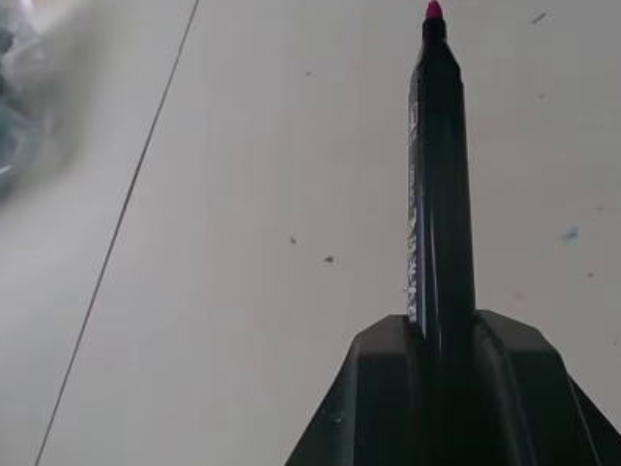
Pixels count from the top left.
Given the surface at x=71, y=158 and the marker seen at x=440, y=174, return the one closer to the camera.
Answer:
the marker seen at x=440, y=174
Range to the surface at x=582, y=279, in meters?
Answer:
0.159 meters
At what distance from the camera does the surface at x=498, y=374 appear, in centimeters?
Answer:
7.1 centimeters
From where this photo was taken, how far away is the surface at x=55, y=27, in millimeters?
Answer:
488 millimeters
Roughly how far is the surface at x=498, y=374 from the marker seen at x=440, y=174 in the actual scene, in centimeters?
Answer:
3.9 centimeters
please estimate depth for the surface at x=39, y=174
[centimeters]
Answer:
37.1 centimeters
